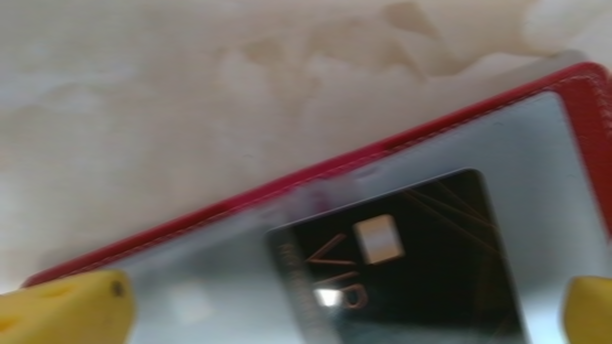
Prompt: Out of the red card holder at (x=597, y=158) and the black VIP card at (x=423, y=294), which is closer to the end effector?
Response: The black VIP card

